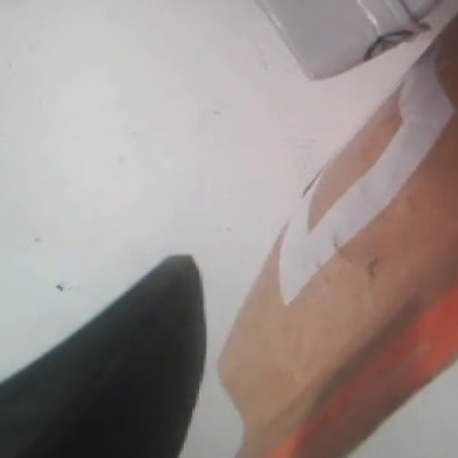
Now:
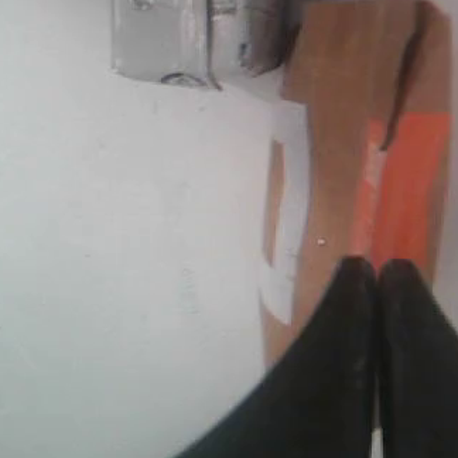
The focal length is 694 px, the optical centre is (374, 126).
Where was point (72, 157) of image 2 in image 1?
[196, 130]
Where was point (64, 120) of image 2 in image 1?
[179, 93]
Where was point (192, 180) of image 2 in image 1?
[325, 136]
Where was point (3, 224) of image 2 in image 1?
[144, 208]
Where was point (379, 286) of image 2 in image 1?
on the gripper
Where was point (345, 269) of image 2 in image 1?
on the gripper
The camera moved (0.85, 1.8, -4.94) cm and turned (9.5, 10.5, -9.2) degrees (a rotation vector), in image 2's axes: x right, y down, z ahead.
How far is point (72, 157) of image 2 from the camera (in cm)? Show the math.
In image 1: (196, 130)
Lens distortion: small
With the camera's turn undone = (196, 130) rotated by (-9.5, -10.5, 9.2) degrees = (41, 208)
Parallax in y = 208 - 157 = 51 px
Pixels from centre = 208 - 126 = 82 px
Depth = (focal length * move down - pixels from centre * move ahead) / parallax = (694 * 1.8 - 82 * (-4.94)) / 51 = (1249.2 - (-405.08)) / 51 = 1654.28 / 51 = 32.4 cm
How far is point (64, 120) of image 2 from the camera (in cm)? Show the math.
In image 1: (179, 93)
Lens distortion: small
With the camera's turn undone = (179, 93) rotated by (-9.5, -10.5, 9.2) degrees = (31, 166)
Parallax in y = 166 - 120 = 46 px
Pixels from centre = 166 - 126 = 40 px
Depth = (focal length * move down - pixels from centre * move ahead) / parallax = (694 * 1.8 - 40 * (-4.94)) / 46 = (1249.2 - (-197.6)) / 46 = 1446.8 / 46 = 31.5 cm
